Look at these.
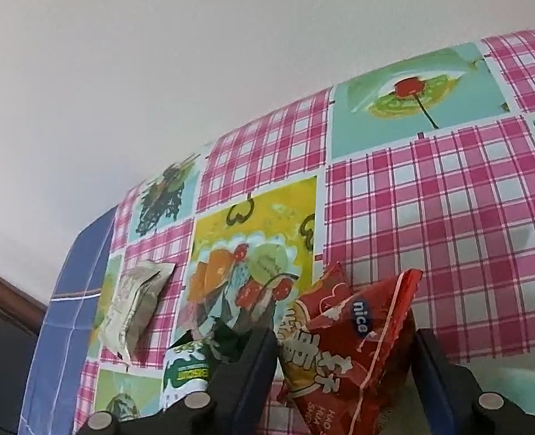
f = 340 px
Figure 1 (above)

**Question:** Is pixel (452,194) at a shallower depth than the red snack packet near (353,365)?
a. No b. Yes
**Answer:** a.

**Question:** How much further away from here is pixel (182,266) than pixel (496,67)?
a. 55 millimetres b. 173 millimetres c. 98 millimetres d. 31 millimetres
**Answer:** c.

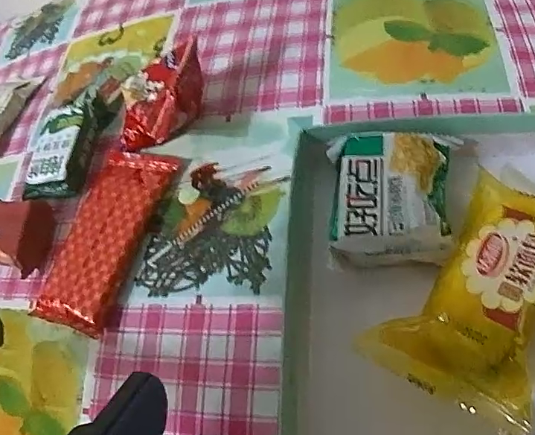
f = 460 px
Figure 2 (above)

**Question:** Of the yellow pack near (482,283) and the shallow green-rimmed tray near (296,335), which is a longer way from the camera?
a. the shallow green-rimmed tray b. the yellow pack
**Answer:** a.

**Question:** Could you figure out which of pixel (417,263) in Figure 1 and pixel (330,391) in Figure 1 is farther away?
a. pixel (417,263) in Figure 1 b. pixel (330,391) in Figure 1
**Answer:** a.

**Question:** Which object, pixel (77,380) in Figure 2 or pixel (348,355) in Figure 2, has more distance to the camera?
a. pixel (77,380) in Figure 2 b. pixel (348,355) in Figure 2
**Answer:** a.

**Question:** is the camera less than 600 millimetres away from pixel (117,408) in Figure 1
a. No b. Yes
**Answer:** b.

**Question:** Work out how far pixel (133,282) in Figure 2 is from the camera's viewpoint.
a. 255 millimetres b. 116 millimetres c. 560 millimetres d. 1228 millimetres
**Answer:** a.

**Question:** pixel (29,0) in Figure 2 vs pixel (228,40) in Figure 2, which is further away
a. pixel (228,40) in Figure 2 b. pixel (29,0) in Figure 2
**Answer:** b.

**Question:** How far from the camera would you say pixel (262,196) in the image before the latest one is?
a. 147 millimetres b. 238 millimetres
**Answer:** b.

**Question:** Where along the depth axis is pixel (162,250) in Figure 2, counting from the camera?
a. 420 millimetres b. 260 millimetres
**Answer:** b.

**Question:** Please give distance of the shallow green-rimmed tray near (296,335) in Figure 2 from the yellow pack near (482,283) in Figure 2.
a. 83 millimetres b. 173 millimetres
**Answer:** a.

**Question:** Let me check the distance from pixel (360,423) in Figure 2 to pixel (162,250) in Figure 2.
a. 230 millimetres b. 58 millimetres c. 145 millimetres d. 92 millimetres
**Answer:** c.

